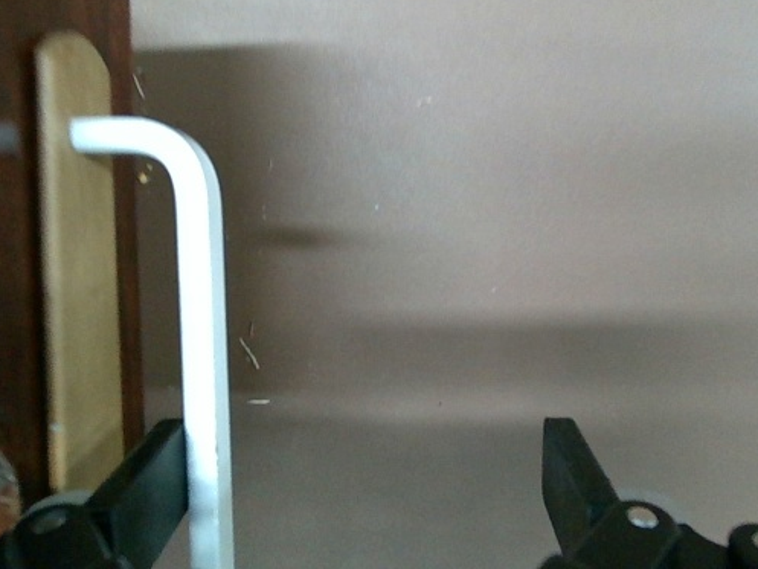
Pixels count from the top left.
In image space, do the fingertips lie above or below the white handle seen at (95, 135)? below
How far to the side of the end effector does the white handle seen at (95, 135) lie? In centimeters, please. left by 6.7
